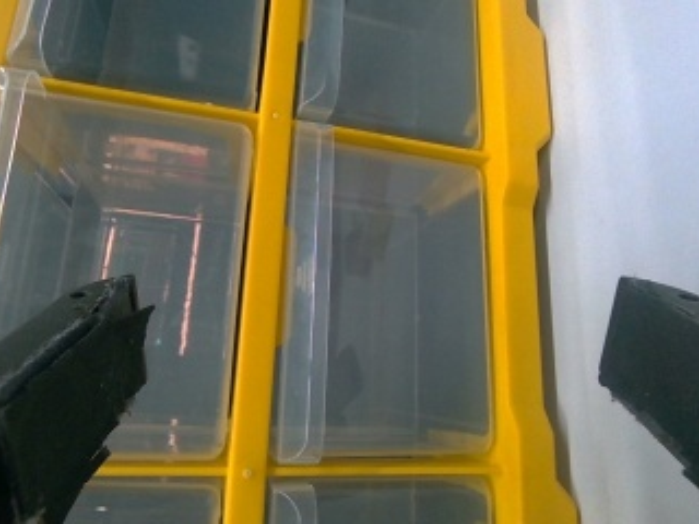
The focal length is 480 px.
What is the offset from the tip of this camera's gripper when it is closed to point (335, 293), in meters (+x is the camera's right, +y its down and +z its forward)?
(-0.010, 0.004, 0.057)

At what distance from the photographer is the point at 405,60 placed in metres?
0.204

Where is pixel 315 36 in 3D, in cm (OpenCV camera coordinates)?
(-1.3, -8.7, 18.1)

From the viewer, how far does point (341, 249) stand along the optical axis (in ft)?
0.575

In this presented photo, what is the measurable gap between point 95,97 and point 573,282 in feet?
0.600

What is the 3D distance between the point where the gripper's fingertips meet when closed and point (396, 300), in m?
0.066

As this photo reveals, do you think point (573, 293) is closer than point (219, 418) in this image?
No

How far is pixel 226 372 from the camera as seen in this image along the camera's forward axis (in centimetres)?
15.1

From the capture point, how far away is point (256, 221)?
16.1cm

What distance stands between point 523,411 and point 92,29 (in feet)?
0.669

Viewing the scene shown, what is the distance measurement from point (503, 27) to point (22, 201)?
19.6cm

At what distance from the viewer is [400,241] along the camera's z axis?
18.4 centimetres

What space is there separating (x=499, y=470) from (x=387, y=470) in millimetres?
42

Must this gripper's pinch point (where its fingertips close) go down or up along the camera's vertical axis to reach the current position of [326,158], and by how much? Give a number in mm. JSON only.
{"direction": "up", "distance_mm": 44}

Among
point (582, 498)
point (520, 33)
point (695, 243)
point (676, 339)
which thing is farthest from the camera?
point (520, 33)

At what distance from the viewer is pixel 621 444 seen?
0.154 meters

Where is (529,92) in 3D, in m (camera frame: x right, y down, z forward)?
(0.075, -0.071, 0.200)

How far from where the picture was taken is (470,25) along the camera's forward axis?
22.0cm

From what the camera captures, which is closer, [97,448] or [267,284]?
[97,448]

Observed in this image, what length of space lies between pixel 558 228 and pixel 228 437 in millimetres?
146

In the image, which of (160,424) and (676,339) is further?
(160,424)

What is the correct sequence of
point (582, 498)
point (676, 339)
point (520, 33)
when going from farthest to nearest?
point (520, 33) > point (582, 498) > point (676, 339)

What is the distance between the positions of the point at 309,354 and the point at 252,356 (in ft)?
0.061

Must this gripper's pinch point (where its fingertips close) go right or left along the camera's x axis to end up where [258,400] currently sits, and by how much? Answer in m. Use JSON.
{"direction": "left", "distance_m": 0.033}

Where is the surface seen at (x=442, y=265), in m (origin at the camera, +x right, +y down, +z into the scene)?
(0.036, 0.001, 0.187)

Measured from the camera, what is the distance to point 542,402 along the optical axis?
175mm

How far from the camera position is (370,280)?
17.6 centimetres
